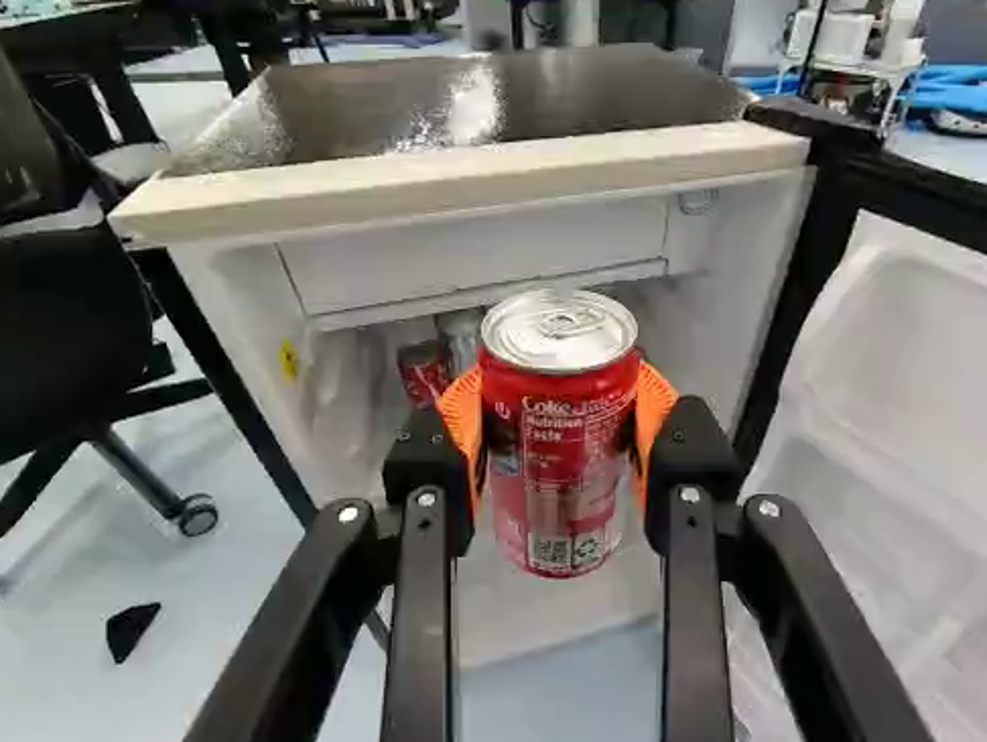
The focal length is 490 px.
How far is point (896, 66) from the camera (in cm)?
228.5
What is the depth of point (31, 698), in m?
0.709
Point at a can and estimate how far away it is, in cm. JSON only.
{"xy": [561, 360], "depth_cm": 15.4}
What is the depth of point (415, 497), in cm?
12.4
